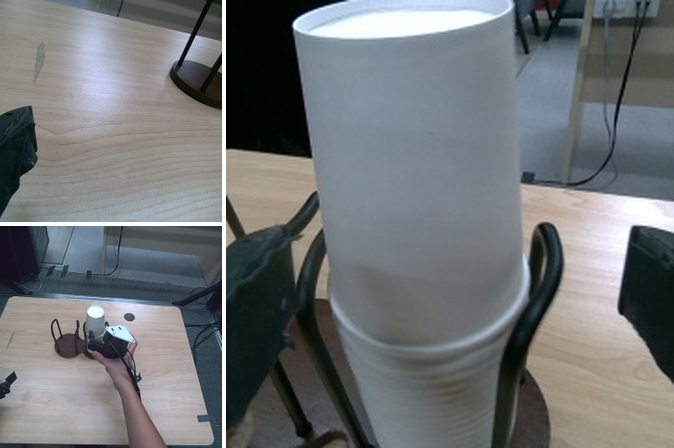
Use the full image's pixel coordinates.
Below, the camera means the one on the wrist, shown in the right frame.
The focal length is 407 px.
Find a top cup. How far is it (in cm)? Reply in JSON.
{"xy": [415, 176], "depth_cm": 10.0}
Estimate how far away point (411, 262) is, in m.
0.11
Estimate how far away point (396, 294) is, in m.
0.12
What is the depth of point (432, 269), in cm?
11.3
